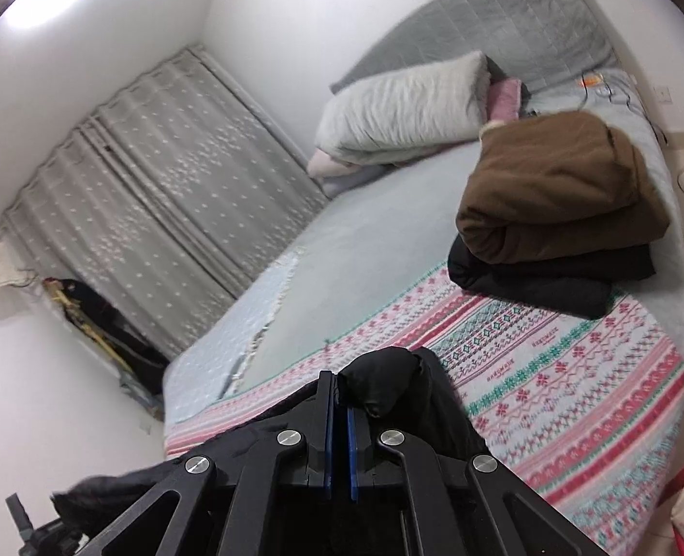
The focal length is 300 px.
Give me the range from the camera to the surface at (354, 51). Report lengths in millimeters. 1578
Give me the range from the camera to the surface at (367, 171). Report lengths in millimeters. 1456
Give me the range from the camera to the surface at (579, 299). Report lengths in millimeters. 274
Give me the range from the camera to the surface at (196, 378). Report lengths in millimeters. 968
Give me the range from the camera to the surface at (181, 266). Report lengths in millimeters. 2254
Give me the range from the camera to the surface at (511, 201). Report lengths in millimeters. 291
